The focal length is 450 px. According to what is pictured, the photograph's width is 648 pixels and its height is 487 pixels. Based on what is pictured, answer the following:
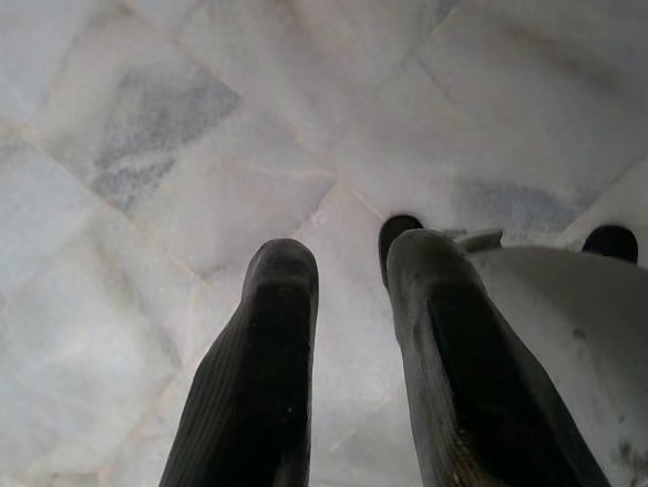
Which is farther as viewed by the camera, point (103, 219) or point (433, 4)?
point (103, 219)

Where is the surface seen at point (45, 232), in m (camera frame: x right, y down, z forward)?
(-0.418, -0.017, 0.670)

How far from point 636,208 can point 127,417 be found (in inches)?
31.07

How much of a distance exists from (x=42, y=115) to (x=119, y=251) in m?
0.227

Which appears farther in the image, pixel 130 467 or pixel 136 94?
pixel 130 467

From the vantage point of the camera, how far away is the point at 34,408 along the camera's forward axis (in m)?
0.700

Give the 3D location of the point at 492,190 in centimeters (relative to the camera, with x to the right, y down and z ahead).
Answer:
(22.8, -7.2, 60.9)

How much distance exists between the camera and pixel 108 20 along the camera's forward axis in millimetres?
639

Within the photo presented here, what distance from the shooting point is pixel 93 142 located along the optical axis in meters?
0.649

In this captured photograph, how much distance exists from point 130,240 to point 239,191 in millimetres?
181

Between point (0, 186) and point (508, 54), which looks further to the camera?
point (0, 186)

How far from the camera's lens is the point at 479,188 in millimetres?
609

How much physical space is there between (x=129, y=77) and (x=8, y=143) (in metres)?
0.213

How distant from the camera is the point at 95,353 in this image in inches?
26.85

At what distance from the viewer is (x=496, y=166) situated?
1.988 ft

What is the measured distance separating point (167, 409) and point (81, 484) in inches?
7.68

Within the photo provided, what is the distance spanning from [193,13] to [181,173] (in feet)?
0.741

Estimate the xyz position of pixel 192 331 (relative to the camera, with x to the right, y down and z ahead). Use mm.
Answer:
(-195, 129, 664)

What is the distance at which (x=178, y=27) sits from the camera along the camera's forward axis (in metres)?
0.634

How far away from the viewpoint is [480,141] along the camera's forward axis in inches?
23.82

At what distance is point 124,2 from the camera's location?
643 millimetres
